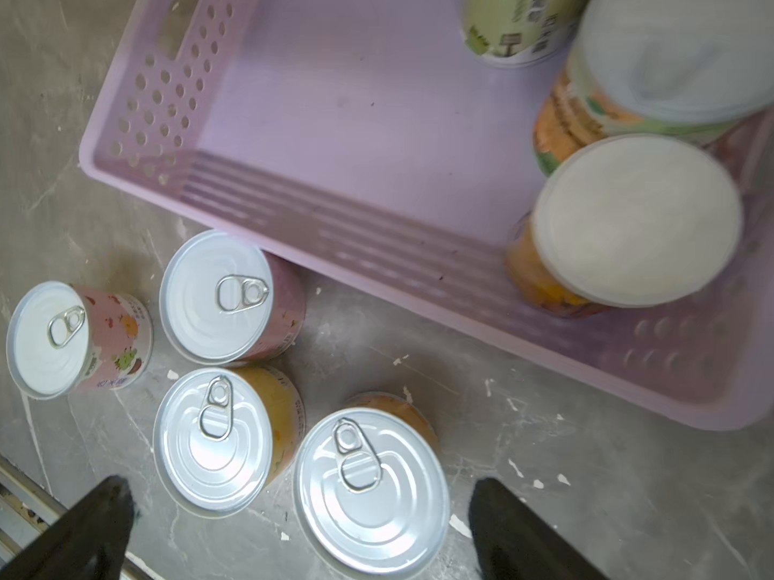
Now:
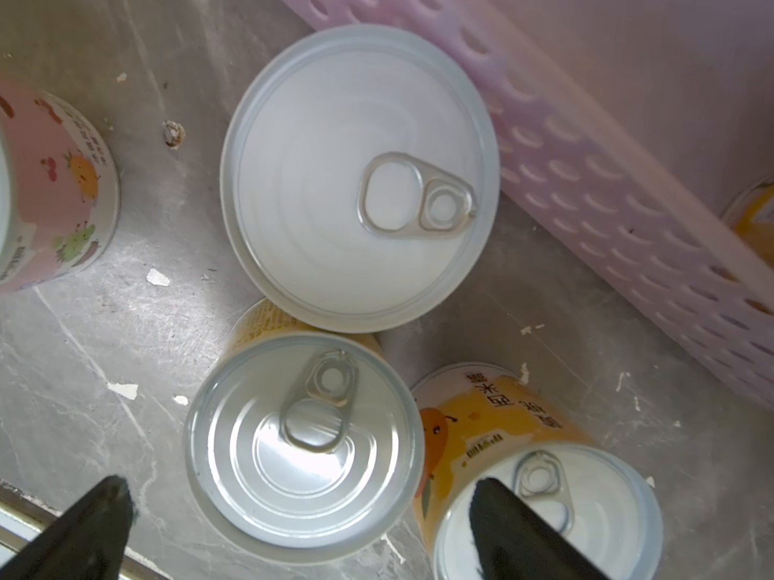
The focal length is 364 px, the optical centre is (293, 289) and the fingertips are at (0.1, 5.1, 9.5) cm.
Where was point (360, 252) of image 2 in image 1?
[222, 323]
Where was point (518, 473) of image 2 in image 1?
[336, 436]
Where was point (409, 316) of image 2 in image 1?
[251, 349]
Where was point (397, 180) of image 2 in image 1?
[231, 287]
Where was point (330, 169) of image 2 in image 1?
[203, 290]
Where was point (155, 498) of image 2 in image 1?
[180, 534]
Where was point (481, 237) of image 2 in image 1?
[272, 300]
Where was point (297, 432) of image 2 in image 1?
[208, 429]
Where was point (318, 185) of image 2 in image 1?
[199, 300]
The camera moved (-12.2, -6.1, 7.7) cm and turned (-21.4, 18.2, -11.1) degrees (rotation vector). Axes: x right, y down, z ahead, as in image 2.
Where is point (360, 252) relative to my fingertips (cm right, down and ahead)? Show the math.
Match in image 1: (222, 323)
Lens distortion: small
With the camera's turn undone = (222, 323) rotated by (21.4, -18.2, 11.1) degrees = (90, 149)
Disparity in x = 90 - 360 = -270 px
Pixels from centre = 90 - 293 = -203 px
Depth = (focal length * move right - pixels from centre * move ahead) / disparity = (364 * (-12.2) - (-203) * 7.7) / (-270) = (-4440.8 - (-1563.1)) / (-270) = -2877.7 / (-270) = 10.7 cm
Right of the camera = (x - centre x) * depth / focal length = (360 - 293) * 10.7 / 364 = 2.0 cm
Down from the camera = (y - centre y) * depth / focal length = (252 - 289) * 10.7 / 364 = -1.1 cm
From the fingertips = (right, down, depth) - fingertips = (2.0, -1.1, 10.7) - (0.1, 5.1, 9.5) = (1.9, -6.2, 1.2) cm
Would the fingertips close on that exact spot? no
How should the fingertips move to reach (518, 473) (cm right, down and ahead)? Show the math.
Match in image 1: (336, 436)
Lens distortion: small
With the camera's turn undone = (336, 436) rotated by (21.4, -18.2, 11.1) degrees = (205, 288)
Disparity in x = 205 - 518 = -313 px
Pixels from centre = 205 - 293 = -88 px
Depth = (focal length * move right - pixels from centre * move ahead) / disparity = (364 * (-12.2) - (-88) * 7.7) / (-313) = (-4440.8 - (-677.6)) / (-313) = -3763.2 / (-313) = 12.0 cm
Right of the camera: about 7.4 cm
Down from the camera: about 5.7 cm
From the fingertips = (right, down, depth) - fingertips = (7.4, 5.7, 12.0) - (0.1, 5.1, 9.5) = (7.3, 0.6, 2.5) cm
Would the fingertips close on that exact spot? no
